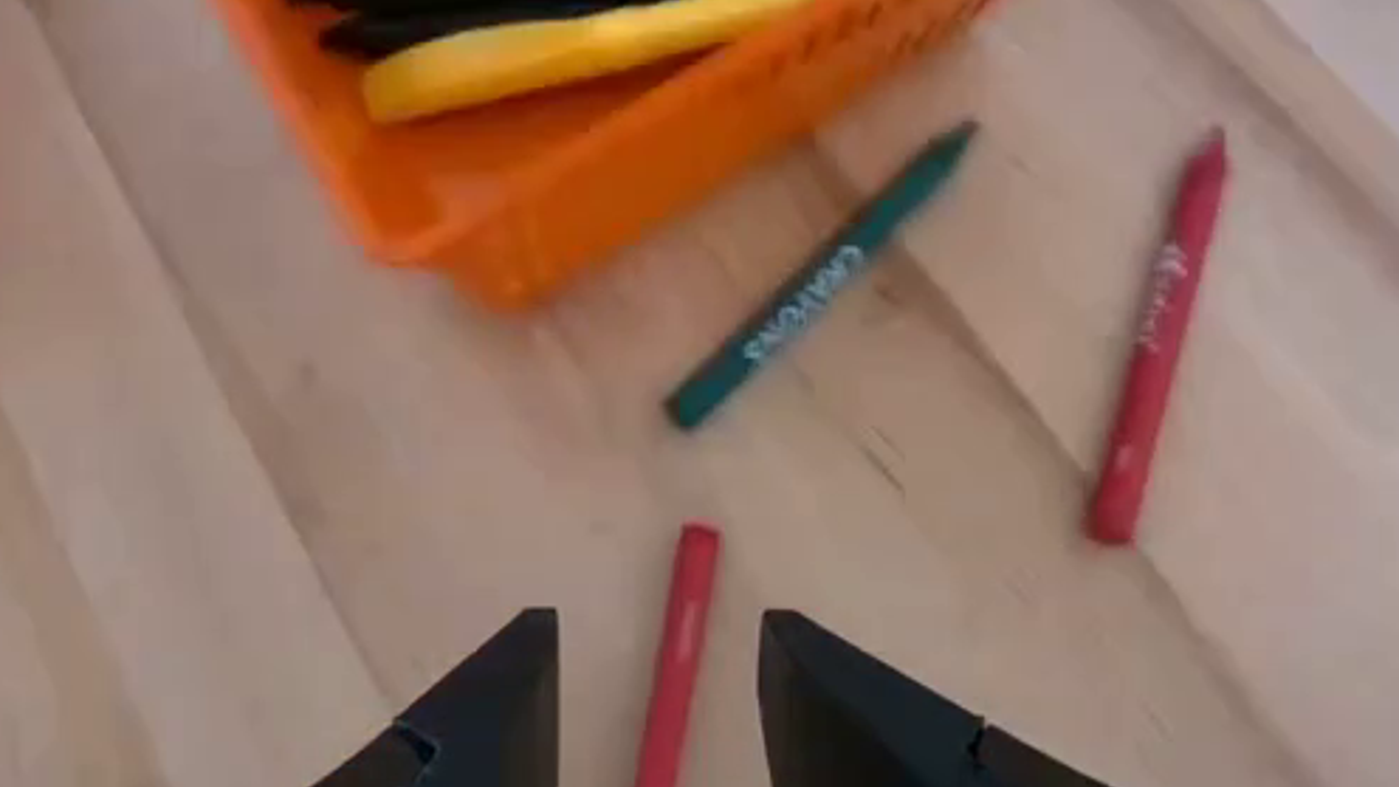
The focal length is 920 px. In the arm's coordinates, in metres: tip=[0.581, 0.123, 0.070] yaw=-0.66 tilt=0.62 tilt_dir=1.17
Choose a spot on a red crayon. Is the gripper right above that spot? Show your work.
Red crayon: pixel (658, 715)
Spot straight below the gripper: (700, 668)
Gap right in the picture ~ -0.008 m
Gap up in the picture ~ -0.009 m
Picture right, in the arm's axes = (cos(yaw), sin(yaw)) = (cos(-0.66), sin(-0.66)) = (0.790, -0.613)
Picture up, in the arm's axes = (-sin(yaw), cos(yaw)) = (0.613, 0.790)
Move = gap right * picture right + gap up * picture up = -0.008 * (0.790, -0.613) + (-0.009) * (0.613, 0.790) = (-0.012, -0.002) m
Target = tip + move = (0.581, 0.123) + (-0.012, -0.002) = (0.569, 0.121) m
Distance to move = sqrt((-0.012)**2 + (-0.002)**2) = 0.012 m
Lined up (within 0.02 m)? 0.012 < 0.02, so yes
